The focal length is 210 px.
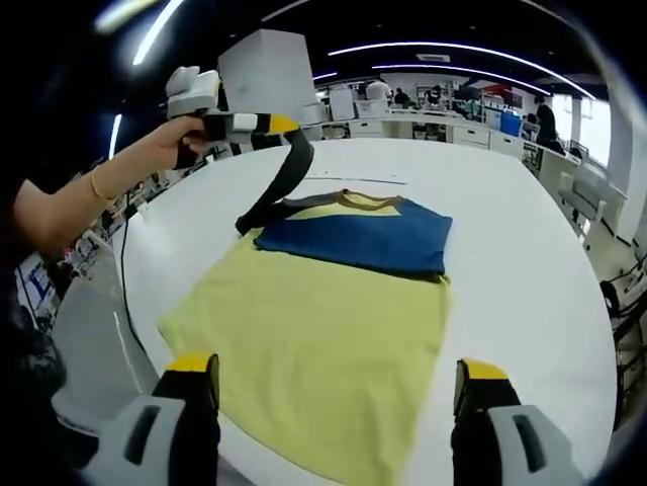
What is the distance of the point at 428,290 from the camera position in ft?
0.75

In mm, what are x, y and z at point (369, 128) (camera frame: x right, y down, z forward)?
(399, -1451, 2013)

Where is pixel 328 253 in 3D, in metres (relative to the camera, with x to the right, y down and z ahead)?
(-0.007, -0.008, 0.303)

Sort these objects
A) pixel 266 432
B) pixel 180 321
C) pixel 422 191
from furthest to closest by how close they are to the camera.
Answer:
pixel 422 191 → pixel 180 321 → pixel 266 432

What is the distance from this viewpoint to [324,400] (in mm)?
159

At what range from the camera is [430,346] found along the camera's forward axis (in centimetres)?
17.9

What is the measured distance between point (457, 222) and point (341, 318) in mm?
260

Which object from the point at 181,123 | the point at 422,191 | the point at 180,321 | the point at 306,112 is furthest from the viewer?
the point at 306,112

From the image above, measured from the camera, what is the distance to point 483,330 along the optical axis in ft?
0.58

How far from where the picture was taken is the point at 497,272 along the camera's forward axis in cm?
22.5

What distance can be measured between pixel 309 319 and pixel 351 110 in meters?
2.52

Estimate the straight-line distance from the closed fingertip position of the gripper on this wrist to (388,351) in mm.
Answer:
78

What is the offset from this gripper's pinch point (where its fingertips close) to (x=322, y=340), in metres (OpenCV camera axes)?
(-0.022, 0.028, 0.080)

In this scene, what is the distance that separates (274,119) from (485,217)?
0.38m

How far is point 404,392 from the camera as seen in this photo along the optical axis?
0.498ft

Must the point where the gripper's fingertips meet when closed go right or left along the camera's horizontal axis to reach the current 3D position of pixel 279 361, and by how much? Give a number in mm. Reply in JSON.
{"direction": "left", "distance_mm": 66}

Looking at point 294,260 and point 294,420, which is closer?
point 294,420

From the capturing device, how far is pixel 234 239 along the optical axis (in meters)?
0.40

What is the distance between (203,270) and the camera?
33.8 cm

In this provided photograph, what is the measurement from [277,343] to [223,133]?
0.799ft

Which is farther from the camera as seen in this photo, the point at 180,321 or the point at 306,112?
the point at 306,112

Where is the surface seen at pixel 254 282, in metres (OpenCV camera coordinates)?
(-0.112, 0.033, 0.287)

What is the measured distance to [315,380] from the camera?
0.577 ft

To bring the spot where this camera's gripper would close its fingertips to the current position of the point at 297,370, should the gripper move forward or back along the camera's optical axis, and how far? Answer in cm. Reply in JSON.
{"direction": "forward", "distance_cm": 5.9}

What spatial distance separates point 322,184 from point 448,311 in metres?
0.43

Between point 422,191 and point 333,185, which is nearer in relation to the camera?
point 422,191

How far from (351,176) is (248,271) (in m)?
0.37
